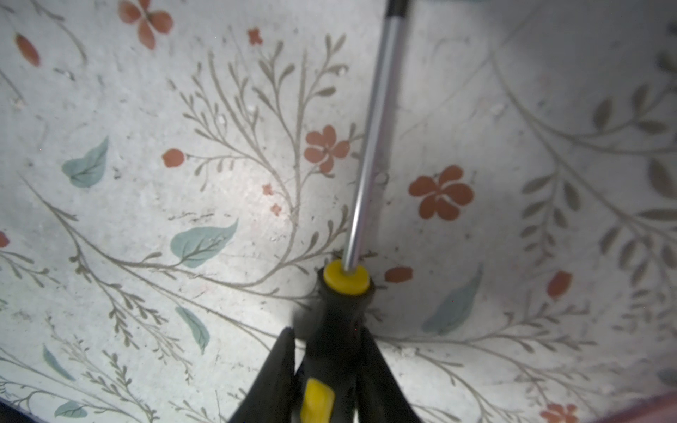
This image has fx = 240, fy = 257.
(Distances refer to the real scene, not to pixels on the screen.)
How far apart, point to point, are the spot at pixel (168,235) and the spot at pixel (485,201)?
4.2 in
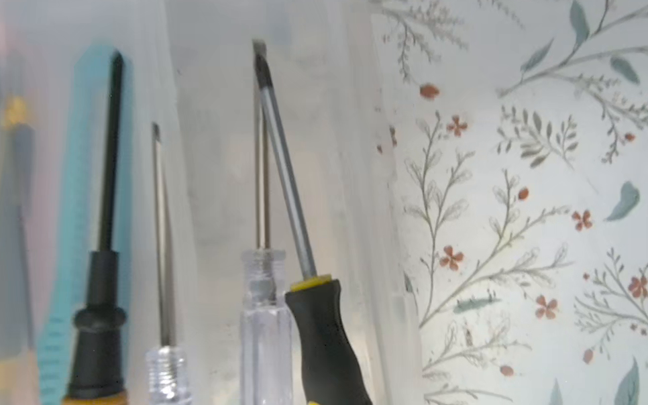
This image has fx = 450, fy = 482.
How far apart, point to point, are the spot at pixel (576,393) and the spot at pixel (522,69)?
7.4 in
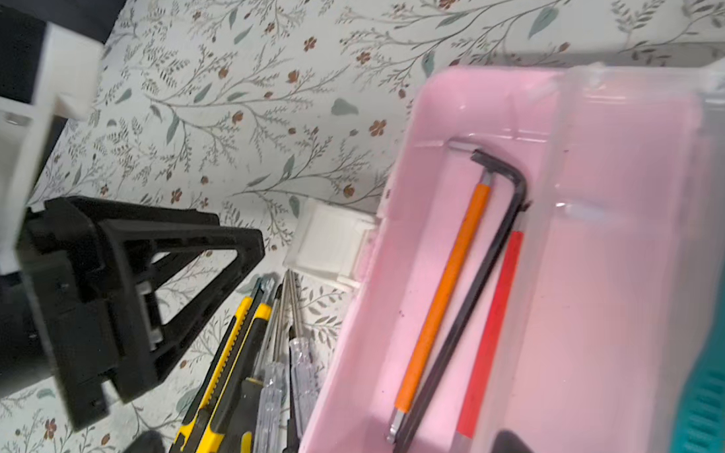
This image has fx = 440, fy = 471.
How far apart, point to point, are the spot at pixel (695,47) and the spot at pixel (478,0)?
6.6 in
